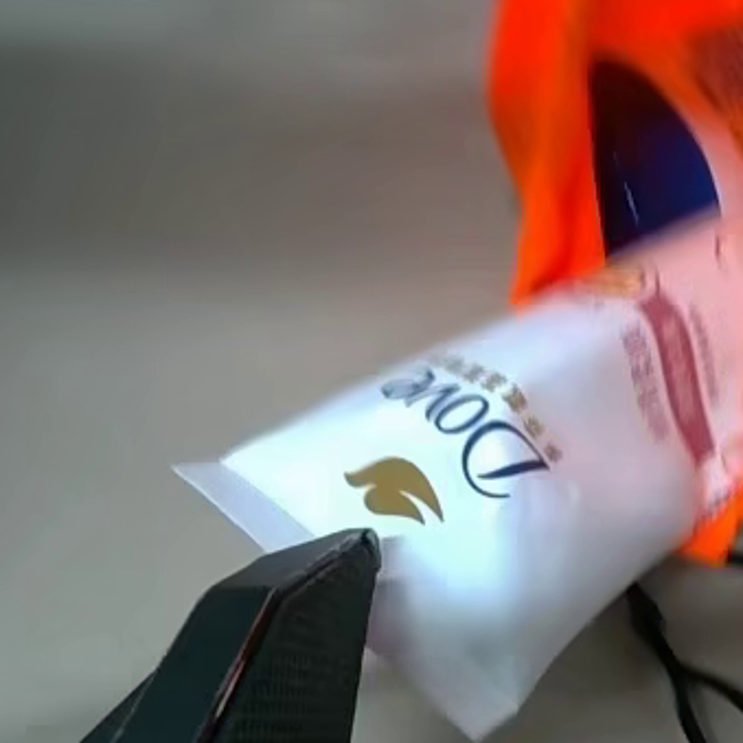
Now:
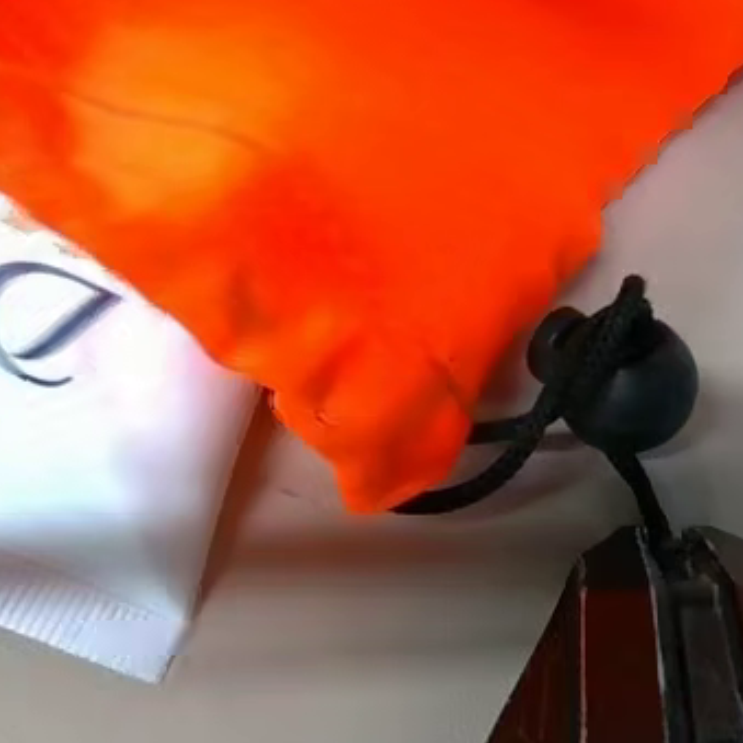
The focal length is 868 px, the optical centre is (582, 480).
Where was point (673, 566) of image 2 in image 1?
on the gripper
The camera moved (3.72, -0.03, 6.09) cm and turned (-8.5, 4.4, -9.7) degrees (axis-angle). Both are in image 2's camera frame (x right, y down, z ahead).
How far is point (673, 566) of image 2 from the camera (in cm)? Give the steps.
Same point in image 1: it moves with the camera, so can't triangulate
Depth by eye: about 8.3 cm
